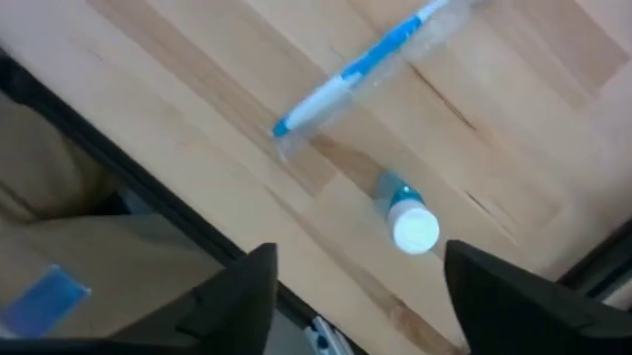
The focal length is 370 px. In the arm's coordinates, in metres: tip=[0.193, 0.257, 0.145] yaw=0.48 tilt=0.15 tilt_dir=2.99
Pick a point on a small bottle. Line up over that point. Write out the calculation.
Small bottle: pixel (407, 220)
Going straight down, the gripper lands at: (377, 164)
Error right in the picture ≈ 0.016 m
Error up in the picture ≈ -0.010 m
Picture right, in the arm's axes = (cos(yaw), sin(yaw)) = (cos(0.48), sin(0.48)) = (0.887, 0.462)
Picture up, in the arm's axes = (-sin(yaw), cos(yaw)) = (-0.462, 0.887)
Move = error right × picture right + error up × picture up = 0.016 × (0.887, 0.462) + (-0.010) × (-0.462, 0.887) = (0.019, -0.001) m
Target = tip + move = (0.193, 0.257) + (0.019, -0.001) = (0.212, 0.256) m
Length of the move = √(0.019² + (-0.001)²) = 0.019 m
Lined up already (within 0.02 m)? 0.019 < 0.02, so yes
